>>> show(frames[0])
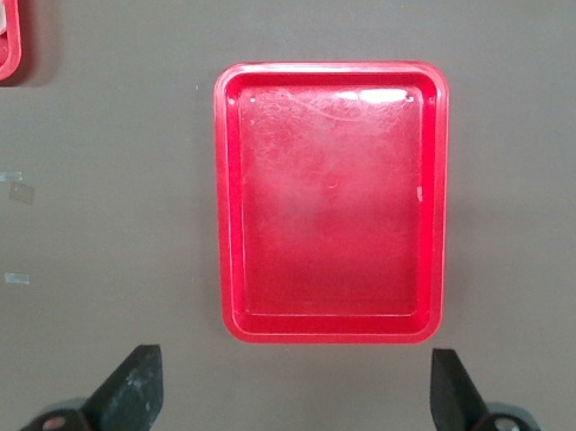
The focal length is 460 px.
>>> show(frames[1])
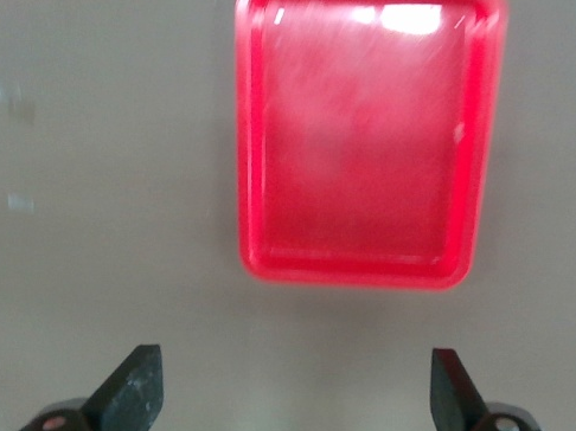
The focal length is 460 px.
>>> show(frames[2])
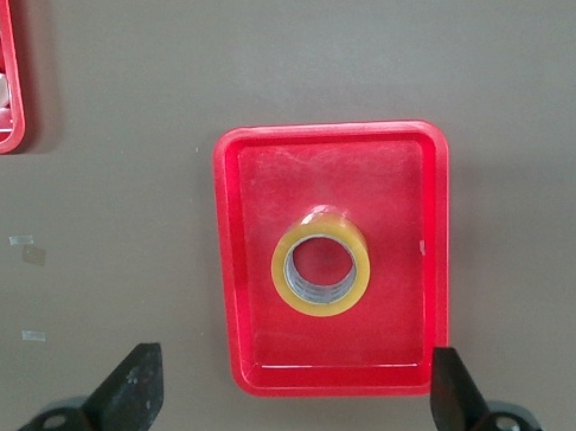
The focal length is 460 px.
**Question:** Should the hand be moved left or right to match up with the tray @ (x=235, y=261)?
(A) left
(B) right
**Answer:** A

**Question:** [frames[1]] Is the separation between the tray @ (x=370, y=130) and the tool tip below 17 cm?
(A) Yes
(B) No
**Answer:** B

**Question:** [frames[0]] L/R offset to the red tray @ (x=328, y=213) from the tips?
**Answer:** right by 1.2 cm

